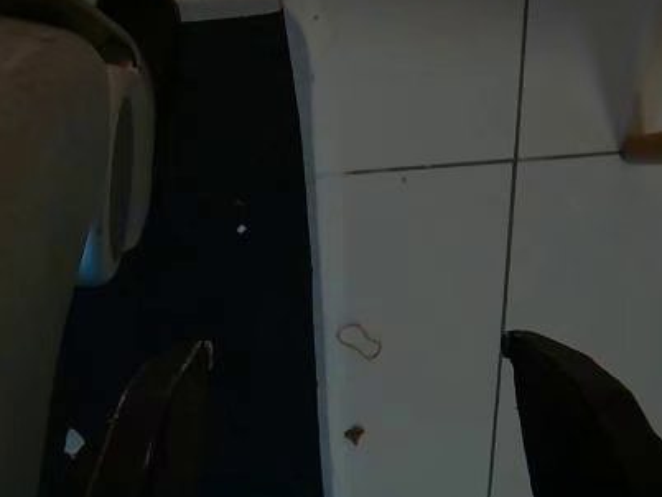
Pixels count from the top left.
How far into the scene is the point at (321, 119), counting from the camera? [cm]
Approximately 59.3cm

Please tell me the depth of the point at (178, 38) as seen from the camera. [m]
Approximately 0.550m

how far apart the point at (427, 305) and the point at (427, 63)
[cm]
Approximately 23.6cm

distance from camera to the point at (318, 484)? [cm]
Approximately 73.8cm

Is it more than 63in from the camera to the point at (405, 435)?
No

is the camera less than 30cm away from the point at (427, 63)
No

